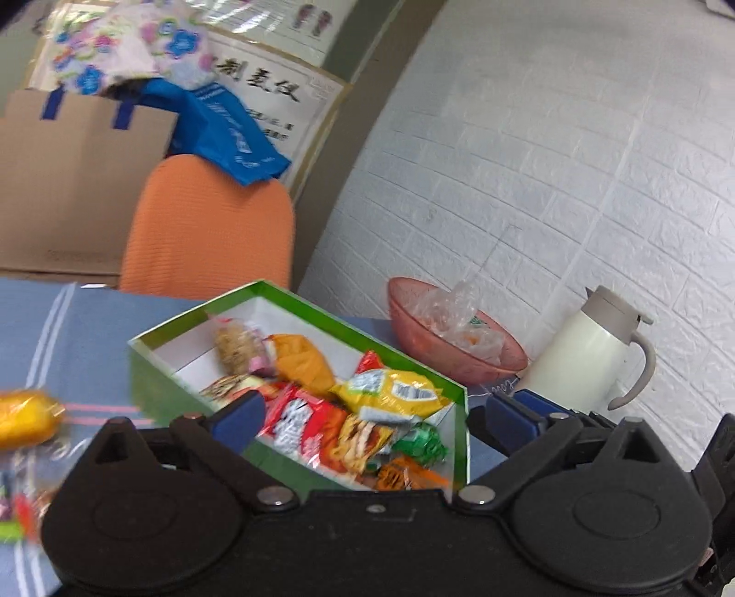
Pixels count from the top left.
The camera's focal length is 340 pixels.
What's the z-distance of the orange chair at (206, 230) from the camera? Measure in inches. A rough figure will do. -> The camera is 23 in from the orange chair at (206, 230).
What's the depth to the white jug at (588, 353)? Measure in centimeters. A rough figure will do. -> I'd say 40 cm.
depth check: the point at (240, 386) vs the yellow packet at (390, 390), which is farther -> the yellow packet at (390, 390)
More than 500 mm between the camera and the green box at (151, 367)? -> No
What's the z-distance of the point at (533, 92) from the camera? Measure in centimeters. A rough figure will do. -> That's 58 cm.
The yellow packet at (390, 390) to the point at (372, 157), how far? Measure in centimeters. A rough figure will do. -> Roughly 87 cm.
